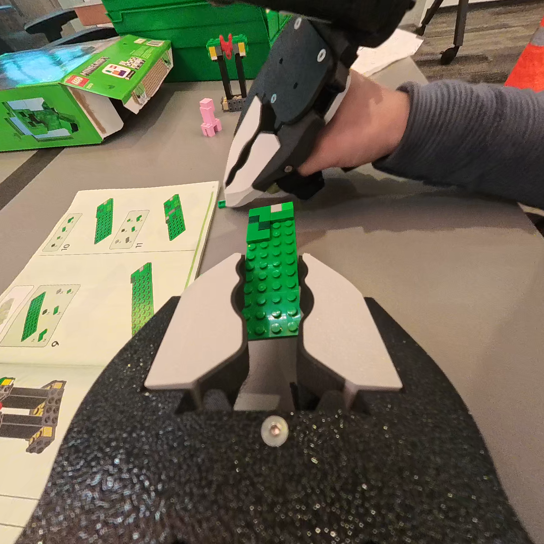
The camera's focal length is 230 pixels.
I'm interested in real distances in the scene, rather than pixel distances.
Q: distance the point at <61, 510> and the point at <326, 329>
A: About 7.2 centimetres
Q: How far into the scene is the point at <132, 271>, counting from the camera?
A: About 20.5 centimetres
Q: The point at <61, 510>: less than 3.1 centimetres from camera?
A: No
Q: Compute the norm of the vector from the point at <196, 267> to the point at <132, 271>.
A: About 6.0 centimetres
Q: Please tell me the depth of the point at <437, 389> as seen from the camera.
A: About 6.2 centimetres
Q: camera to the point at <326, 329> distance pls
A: About 7.9 centimetres
